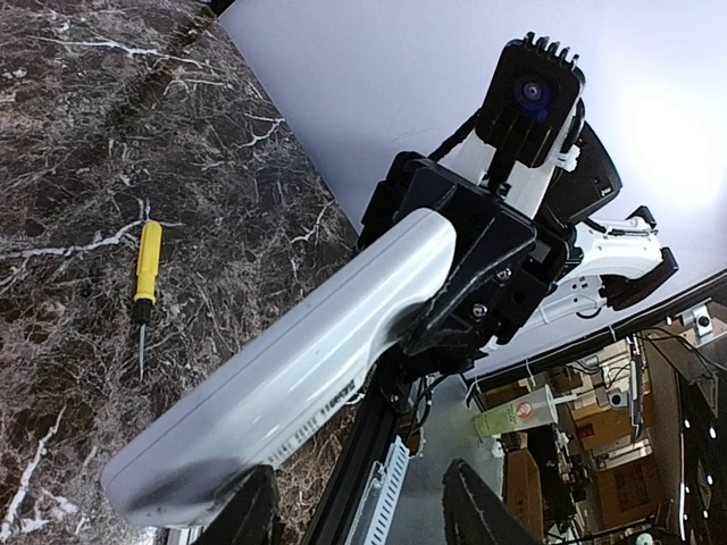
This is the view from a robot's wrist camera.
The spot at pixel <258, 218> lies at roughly 48.4 cm from the camera.
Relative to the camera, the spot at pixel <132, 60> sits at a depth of 38.1 cm.
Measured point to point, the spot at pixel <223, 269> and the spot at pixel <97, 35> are 33.7 cm apart.
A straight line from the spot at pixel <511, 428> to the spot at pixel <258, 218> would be 68.4 cm long.
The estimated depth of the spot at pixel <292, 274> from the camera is 49.4 cm.
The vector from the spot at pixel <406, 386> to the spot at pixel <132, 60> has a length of 60.6 cm.
